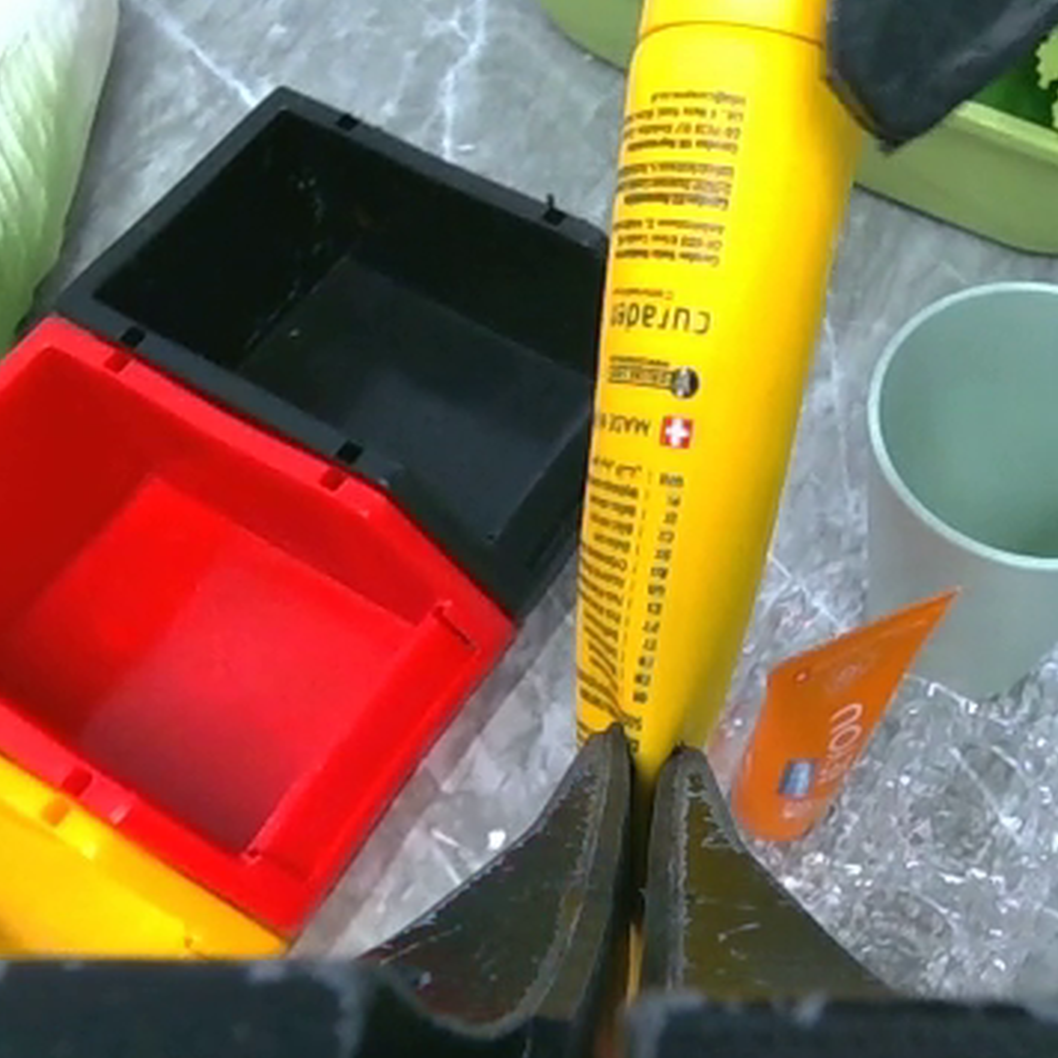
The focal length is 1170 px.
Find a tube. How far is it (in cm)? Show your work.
Pixel: (738, 135)
Edges: (604, 336), (808, 360)
Size in pixels = √((808 - 604)² + (360 - 336)²) = 205 px
True size ≈ 2.4 cm
Depth = focal length × true size / size in pixels = 1170 × 2.4 / 205 = 13.7 cm
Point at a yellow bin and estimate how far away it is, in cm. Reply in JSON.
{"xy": [25, 878], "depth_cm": 37.7}
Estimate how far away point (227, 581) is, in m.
0.43
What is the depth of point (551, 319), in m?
0.44
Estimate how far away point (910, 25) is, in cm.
11.1
